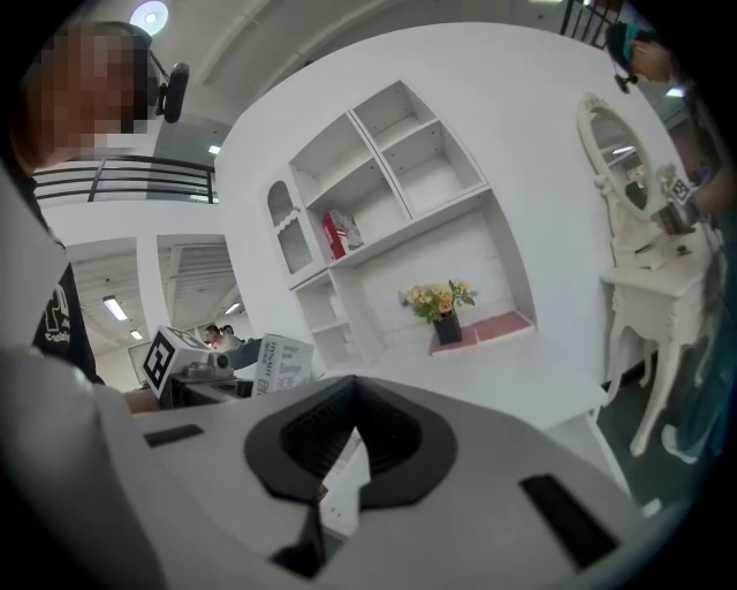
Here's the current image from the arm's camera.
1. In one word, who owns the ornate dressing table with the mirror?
Unknown
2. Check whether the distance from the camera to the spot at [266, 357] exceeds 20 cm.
no
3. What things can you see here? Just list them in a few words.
Shelves, desk, flowers, mirror, vanity table, people, gripper
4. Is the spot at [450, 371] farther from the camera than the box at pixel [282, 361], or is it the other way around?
the spot at [450, 371]
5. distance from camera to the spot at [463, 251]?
approx. 72.5 cm
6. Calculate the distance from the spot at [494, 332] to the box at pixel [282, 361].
approx. 73.2 cm
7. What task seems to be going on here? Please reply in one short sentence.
People seem to be using hand-held grippers around furniture, though the exact task isn't clear.
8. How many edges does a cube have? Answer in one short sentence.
A cube has twelve edges.
